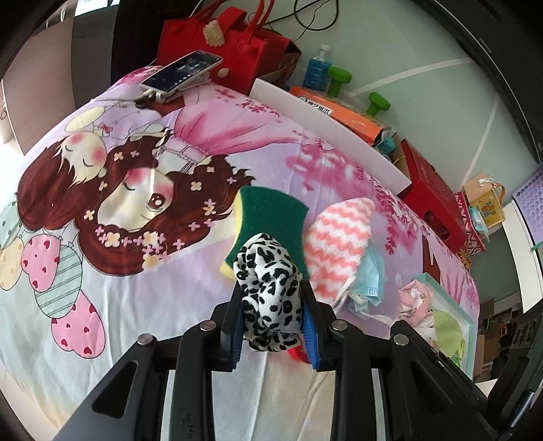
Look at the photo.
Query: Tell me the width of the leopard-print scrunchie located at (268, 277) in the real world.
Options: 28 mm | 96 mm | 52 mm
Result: 28 mm
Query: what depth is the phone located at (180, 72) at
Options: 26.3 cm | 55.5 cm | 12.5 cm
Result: 26.3 cm
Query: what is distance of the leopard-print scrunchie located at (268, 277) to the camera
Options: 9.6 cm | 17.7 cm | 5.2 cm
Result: 9.6 cm
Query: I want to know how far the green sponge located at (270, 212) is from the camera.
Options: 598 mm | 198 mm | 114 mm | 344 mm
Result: 198 mm
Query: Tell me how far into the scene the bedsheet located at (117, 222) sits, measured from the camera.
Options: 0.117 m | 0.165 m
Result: 0.165 m
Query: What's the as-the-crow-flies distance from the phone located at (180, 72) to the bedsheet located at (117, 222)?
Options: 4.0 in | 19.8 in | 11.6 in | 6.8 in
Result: 11.6 in
